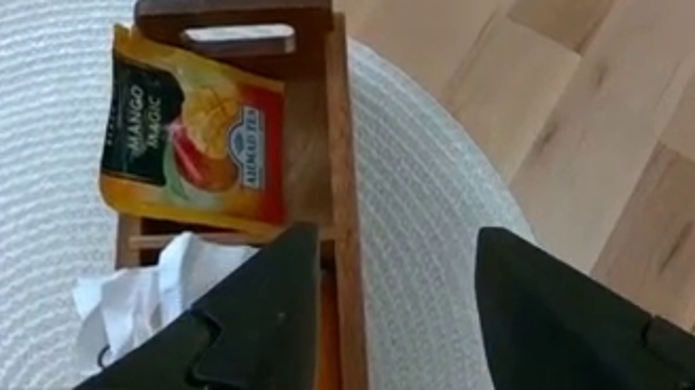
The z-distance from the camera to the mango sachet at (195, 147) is 9.6 inches.
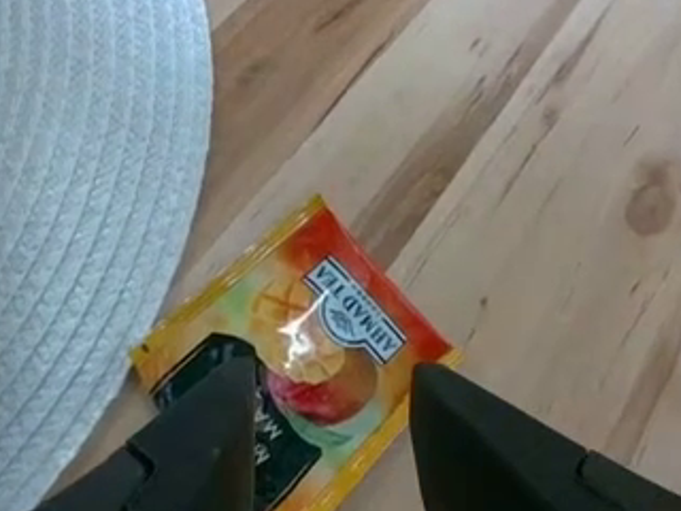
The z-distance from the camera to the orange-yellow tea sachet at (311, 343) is 7.5 inches.
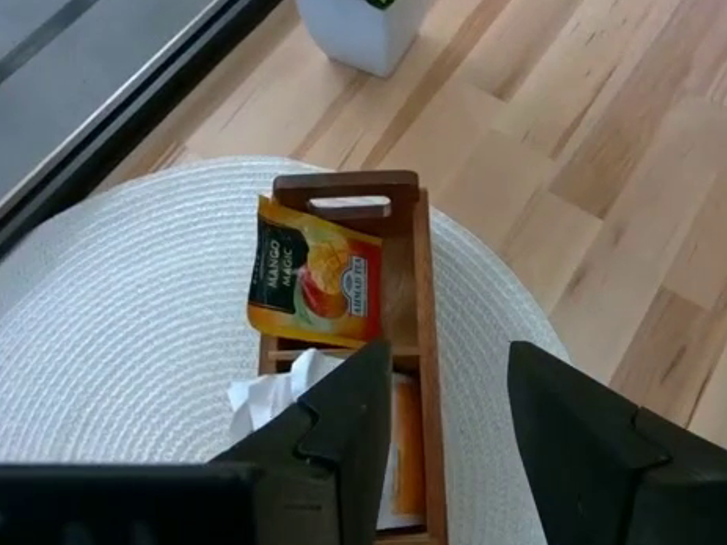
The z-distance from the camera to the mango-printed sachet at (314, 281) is 9.8 inches.
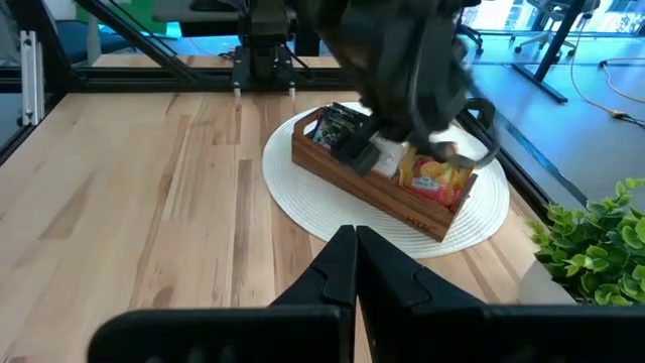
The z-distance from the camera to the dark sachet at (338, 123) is 18.3 inches.
